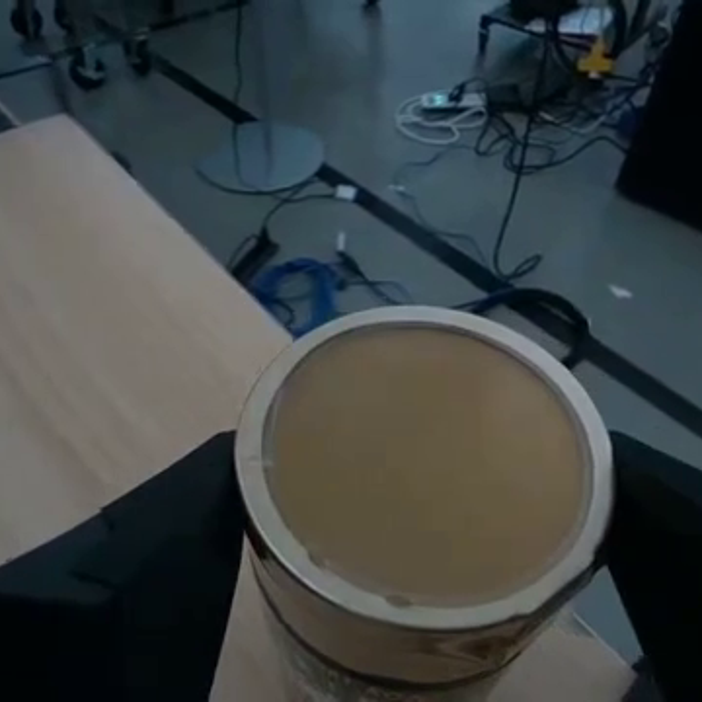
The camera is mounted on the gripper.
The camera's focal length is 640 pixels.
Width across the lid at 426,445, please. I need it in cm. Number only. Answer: 5.4
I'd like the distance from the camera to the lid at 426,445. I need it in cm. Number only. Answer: 10.0
